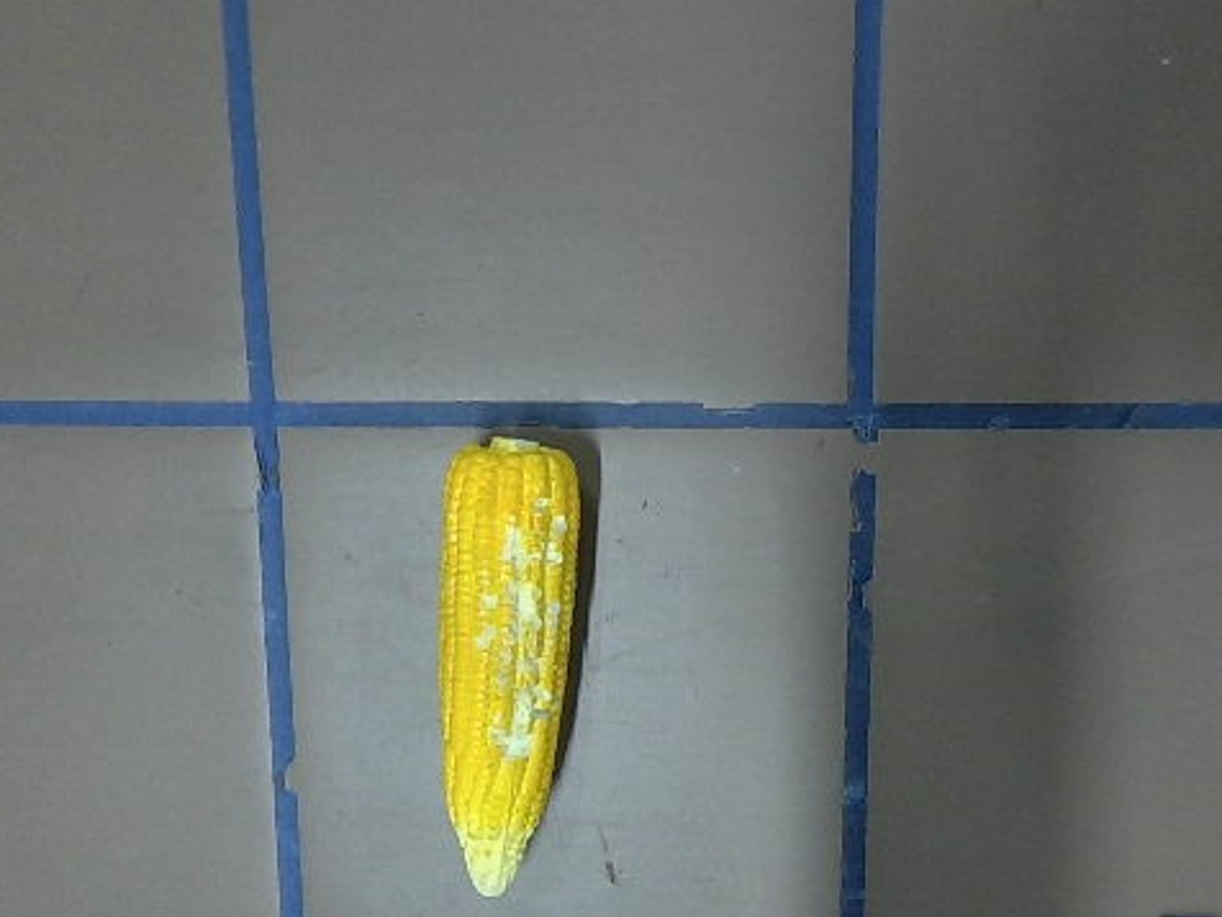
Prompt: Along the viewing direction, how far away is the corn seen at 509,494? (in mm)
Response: 438 millimeters

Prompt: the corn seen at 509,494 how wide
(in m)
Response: 0.048 meters

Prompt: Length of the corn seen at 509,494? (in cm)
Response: 18.8 centimeters

